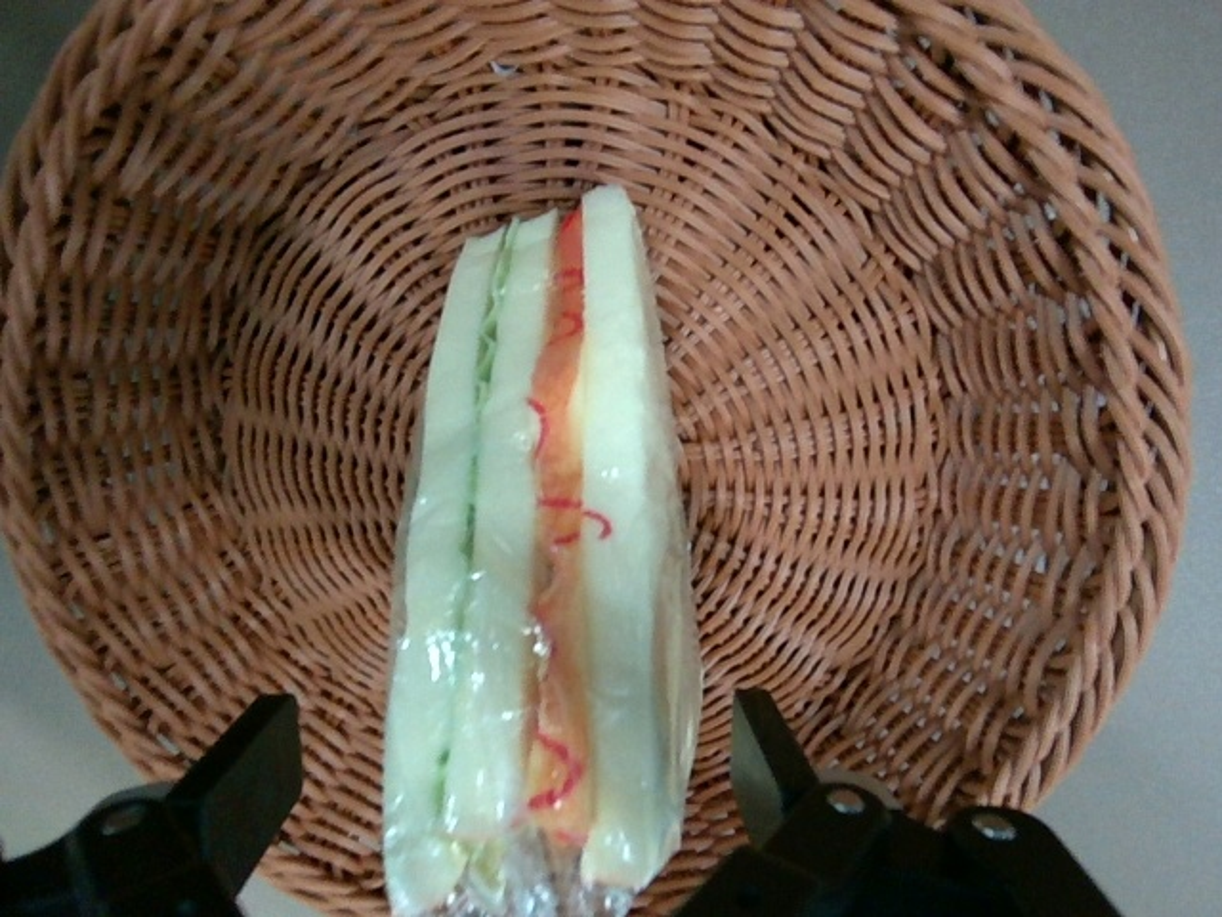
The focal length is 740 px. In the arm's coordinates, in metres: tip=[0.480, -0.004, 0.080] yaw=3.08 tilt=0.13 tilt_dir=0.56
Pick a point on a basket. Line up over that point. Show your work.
Basket: at (923, 319)
Going straight down, the gripper lands at: (561, 705)
Gap right in the picture ~ 0.089 m
Gap up in the picture ~ 0.080 m
Picture right, in the arm's axes = (cos(yaw), sin(yaw)) = (cos(3.08), sin(3.08)) = (-0.998, 0.062)
Picture up, in the arm's axes = (-sin(yaw), cos(yaw)) = (-0.062, -0.998)
Move = gap right * picture right + gap up * picture up = 0.089 * (-0.998, 0.062) + 0.080 * (-0.062, -0.998) = (-0.094, -0.074) m
Goal = tip + move = (0.480, -0.004) + (-0.094, -0.074) = (0.386, -0.078) m
Distance to move = sqrt((-0.094)**2 + (-0.074)**2) = 0.120 m
Lined up already (within 0.02 m)? 0.120 >= 0.02, so no
